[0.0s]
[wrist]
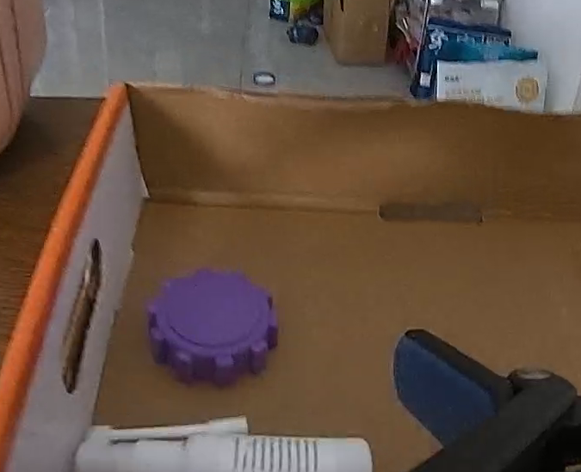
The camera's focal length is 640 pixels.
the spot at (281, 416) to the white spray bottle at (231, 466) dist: 0.054 m
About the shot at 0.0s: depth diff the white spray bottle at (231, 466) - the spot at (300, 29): -2.001 m
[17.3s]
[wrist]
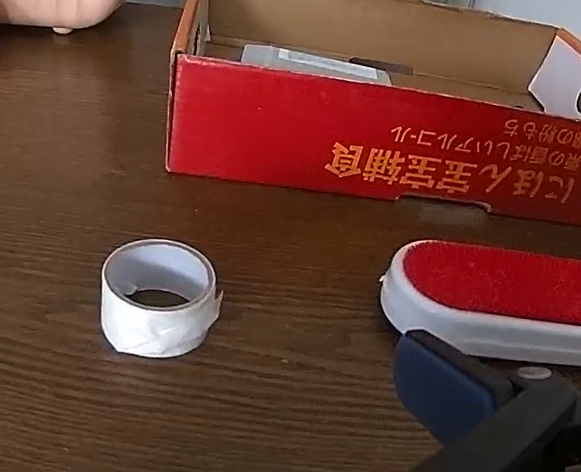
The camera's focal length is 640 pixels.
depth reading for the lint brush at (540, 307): 0.260 m
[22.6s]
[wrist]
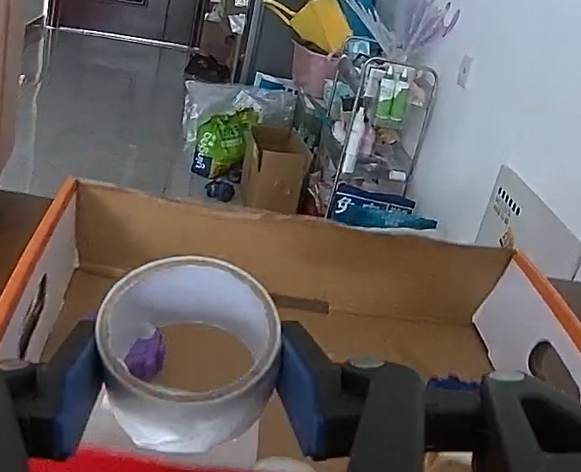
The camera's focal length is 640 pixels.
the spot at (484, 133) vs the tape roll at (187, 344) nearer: the tape roll at (187, 344)
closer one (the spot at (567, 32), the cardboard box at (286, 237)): the cardboard box at (286, 237)
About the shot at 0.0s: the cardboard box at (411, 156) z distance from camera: 0.317 m
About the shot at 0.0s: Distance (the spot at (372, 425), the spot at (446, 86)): 1.372 m
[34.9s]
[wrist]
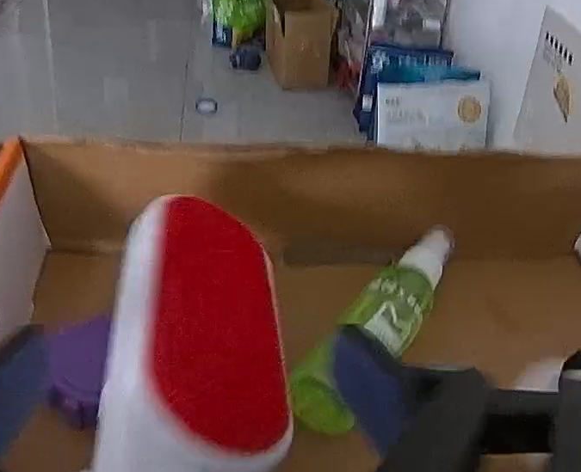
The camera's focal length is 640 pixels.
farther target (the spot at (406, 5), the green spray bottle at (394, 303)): the spot at (406, 5)
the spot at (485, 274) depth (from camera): 0.341 m
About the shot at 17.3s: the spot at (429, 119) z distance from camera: 0.330 m
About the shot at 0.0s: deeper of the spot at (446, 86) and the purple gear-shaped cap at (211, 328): the spot at (446, 86)
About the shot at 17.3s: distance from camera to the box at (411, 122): 0.330 m
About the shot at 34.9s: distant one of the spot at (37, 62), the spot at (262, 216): the spot at (37, 62)
